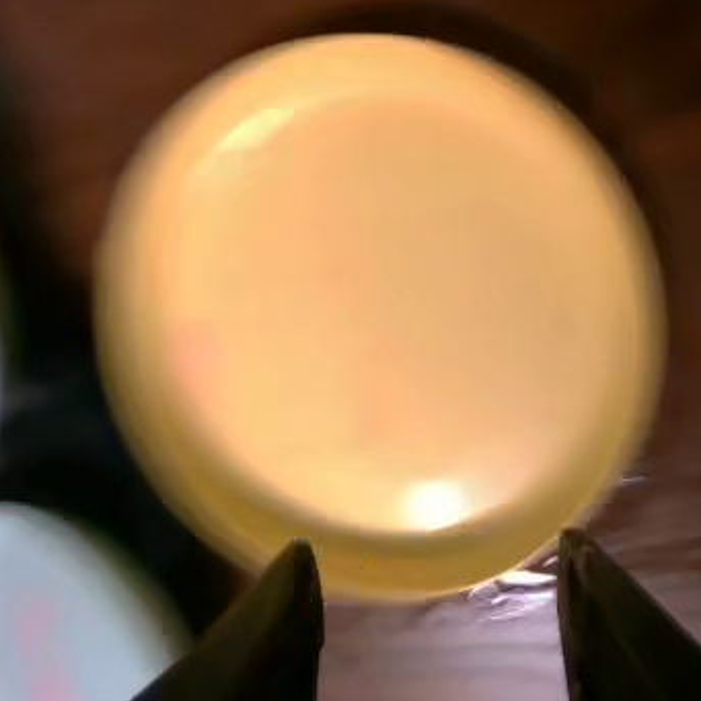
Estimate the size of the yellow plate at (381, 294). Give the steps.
Actual size: about 21.1 cm
Edges: (97, 316), (662, 316)
Size in the image = 662 - 97 = 565 px
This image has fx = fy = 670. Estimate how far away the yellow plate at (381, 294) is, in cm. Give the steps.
Distance from the camera = focal length * actual size / size in the image = 670 * 21.1 / 565 = 25.0 cm
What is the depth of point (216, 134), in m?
0.23
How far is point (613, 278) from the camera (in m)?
0.21
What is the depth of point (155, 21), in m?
0.24
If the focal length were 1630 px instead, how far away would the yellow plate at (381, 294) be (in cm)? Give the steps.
Distance from the camera = focal length * actual size / size in the image = 1630 * 21.1 / 565 = 60.9 cm
